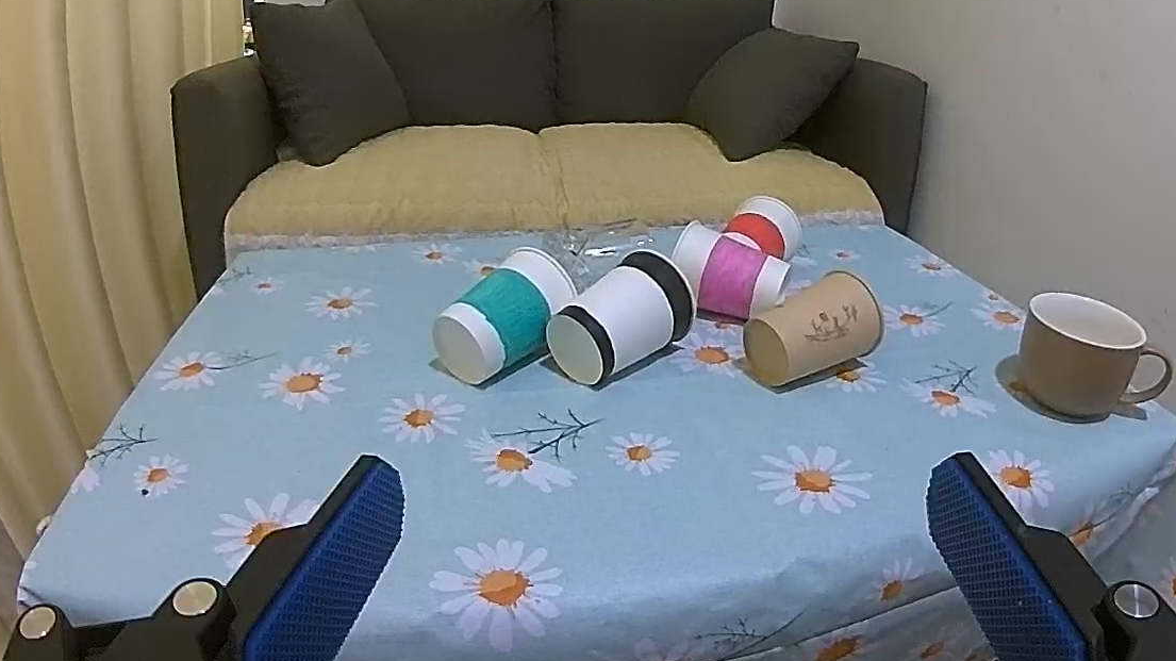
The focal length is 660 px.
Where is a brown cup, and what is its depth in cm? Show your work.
Position in the image: (834, 323)
Edge pixels: (750, 372), (873, 298)
Apparent span = √((873 - 750)² + (372 - 298)²) = 144 px
Actual span ≈ 10.4 cm
Depth = focal length · actual span / apparent span = 660 · 10.4 / 144 = 47.7 cm
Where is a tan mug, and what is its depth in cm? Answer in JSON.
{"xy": [1082, 347], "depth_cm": 39.2}
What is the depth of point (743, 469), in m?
0.370
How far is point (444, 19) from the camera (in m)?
1.318
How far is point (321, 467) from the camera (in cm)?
33.4
